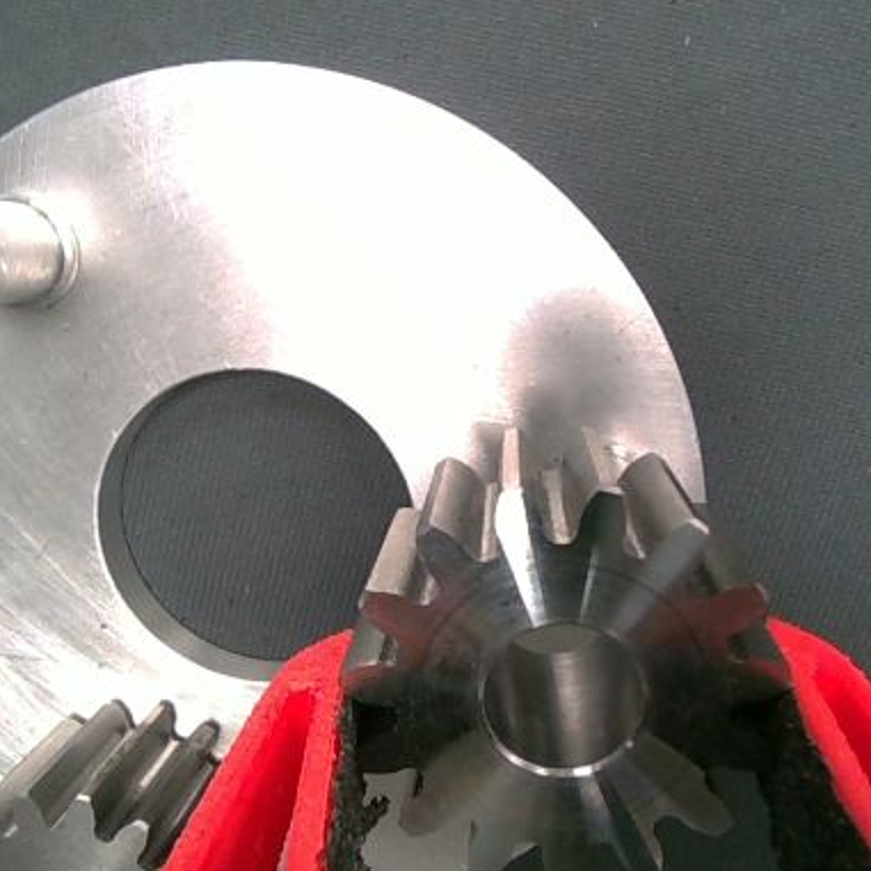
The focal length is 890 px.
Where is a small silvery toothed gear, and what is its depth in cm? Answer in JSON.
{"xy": [545, 705], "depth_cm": 8.3}
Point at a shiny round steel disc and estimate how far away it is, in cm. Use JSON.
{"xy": [296, 220], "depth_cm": 12.8}
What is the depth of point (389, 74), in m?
0.129
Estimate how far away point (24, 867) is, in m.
0.124
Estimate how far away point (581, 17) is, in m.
0.126
